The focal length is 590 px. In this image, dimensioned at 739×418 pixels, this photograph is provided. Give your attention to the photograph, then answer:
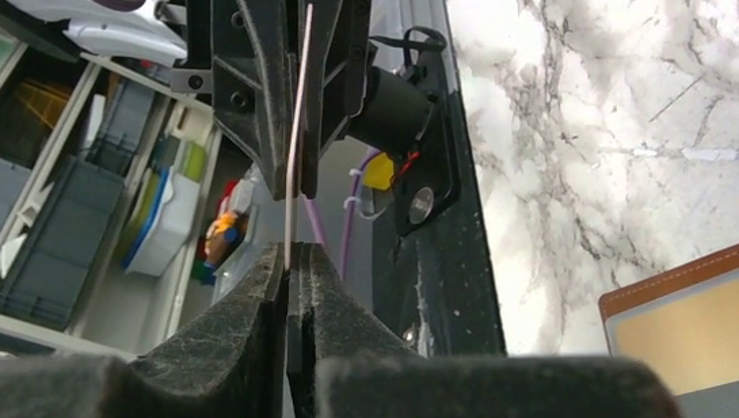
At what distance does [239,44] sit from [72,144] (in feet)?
8.072

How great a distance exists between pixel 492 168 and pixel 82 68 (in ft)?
8.576

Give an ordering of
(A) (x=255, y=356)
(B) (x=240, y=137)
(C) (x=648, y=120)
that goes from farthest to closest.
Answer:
1. (C) (x=648, y=120)
2. (B) (x=240, y=137)
3. (A) (x=255, y=356)

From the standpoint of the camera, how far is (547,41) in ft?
1.332

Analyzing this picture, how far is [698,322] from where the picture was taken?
0.784ft

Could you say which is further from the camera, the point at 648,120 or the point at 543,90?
the point at 543,90

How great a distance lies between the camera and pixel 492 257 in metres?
0.376

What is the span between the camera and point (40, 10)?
435 mm

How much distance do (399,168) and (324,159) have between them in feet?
0.675

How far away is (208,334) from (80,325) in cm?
215.6

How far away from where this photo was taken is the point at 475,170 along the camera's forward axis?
1.412 ft

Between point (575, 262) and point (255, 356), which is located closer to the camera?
point (255, 356)

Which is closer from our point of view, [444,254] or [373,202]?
[444,254]

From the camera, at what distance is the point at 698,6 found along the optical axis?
30.5 cm

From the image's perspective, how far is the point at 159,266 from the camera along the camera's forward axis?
2.264m

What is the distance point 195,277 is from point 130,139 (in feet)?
2.281

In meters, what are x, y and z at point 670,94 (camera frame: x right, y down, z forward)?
(0.149, -0.057, 0.301)

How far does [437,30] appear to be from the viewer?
21.98 inches

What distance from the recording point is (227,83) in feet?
0.719

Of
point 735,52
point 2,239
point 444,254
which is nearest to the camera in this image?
point 735,52

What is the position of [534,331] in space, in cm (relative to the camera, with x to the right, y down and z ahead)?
(8.7, 6.5, 32.5)

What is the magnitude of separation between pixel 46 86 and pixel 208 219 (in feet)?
3.205

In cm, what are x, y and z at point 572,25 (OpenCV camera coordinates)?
(13.1, -12.0, 38.7)
